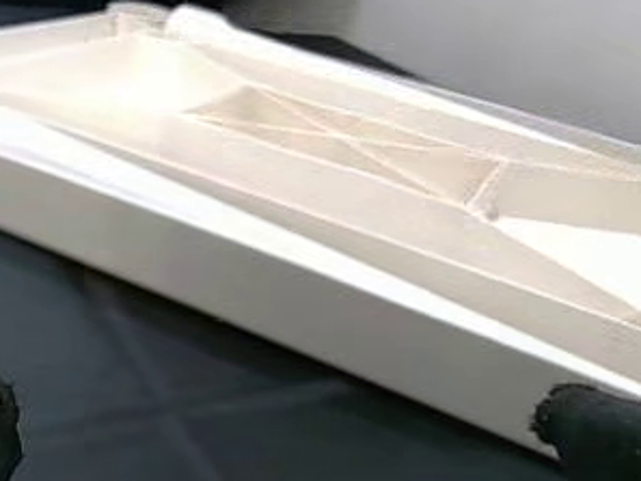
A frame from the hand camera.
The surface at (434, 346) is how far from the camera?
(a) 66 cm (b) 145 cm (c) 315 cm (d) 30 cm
d
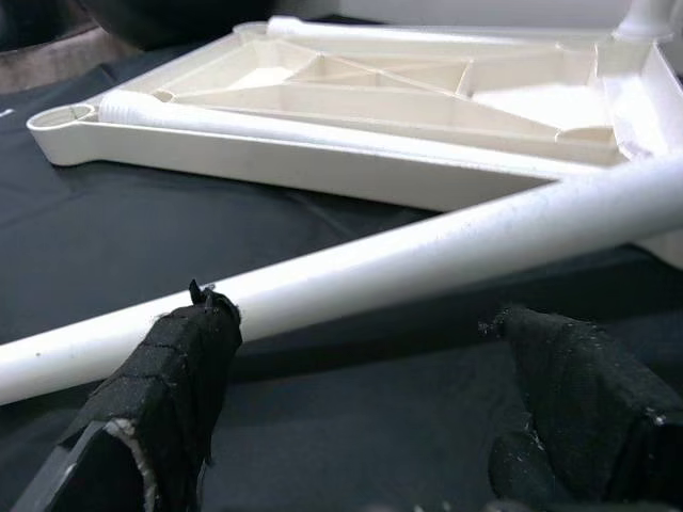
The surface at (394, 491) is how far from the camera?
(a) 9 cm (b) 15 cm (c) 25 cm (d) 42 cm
b
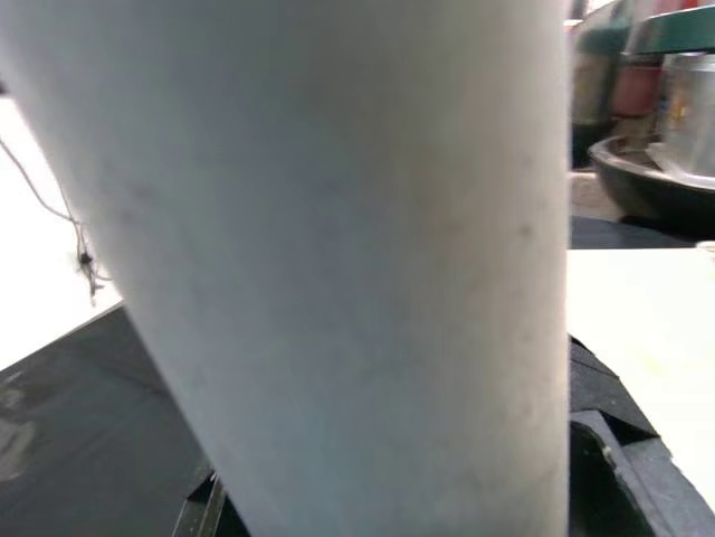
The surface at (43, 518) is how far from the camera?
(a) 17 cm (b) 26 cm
b
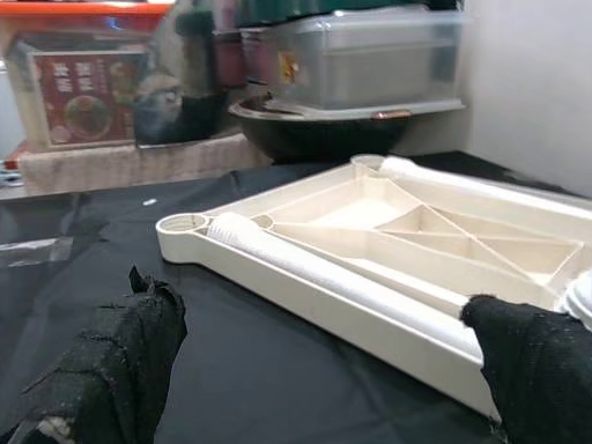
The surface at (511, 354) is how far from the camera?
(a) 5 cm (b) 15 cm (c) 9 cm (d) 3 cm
c
